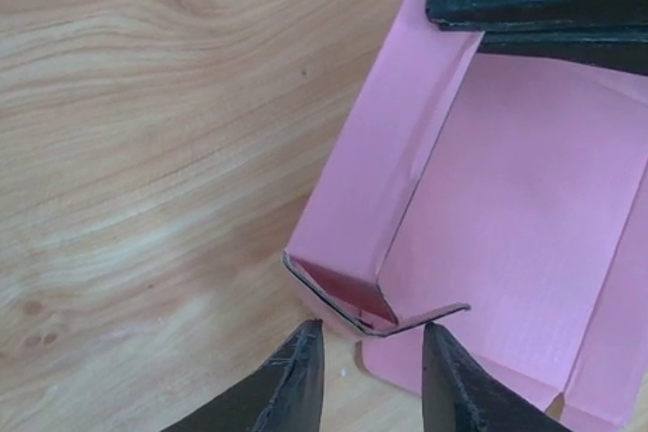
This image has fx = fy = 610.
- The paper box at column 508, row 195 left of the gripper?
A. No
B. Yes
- A
